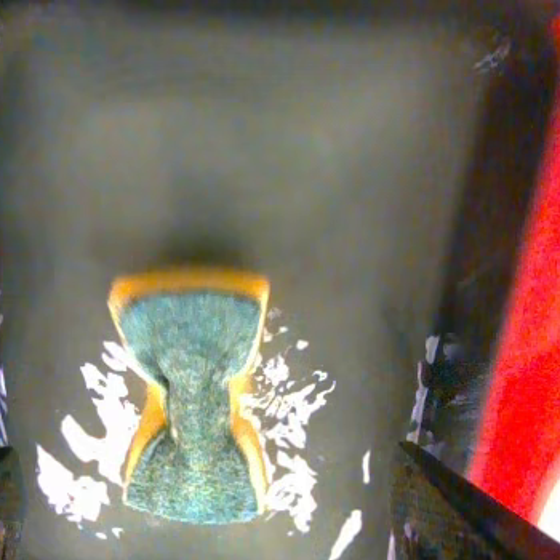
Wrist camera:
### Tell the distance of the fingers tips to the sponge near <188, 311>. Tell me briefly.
The sponge near <188, 311> is located 87 mm from the end effector's fingertips.

